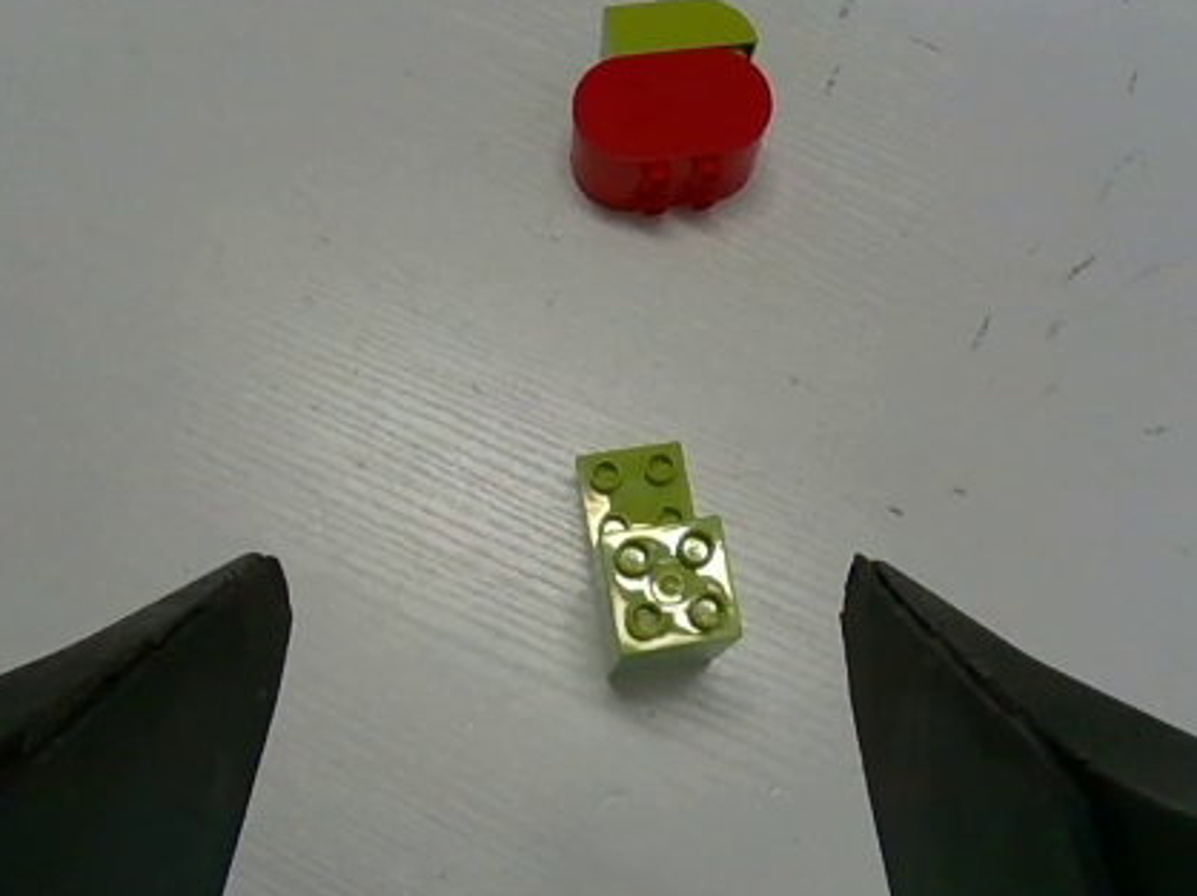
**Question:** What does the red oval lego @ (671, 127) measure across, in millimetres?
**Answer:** I'd estimate 59 millimeters.

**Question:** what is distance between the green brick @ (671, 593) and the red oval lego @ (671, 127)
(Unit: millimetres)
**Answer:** Close to 153 millimeters.

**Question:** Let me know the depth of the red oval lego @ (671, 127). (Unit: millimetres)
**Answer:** Roughly 348 millimeters.

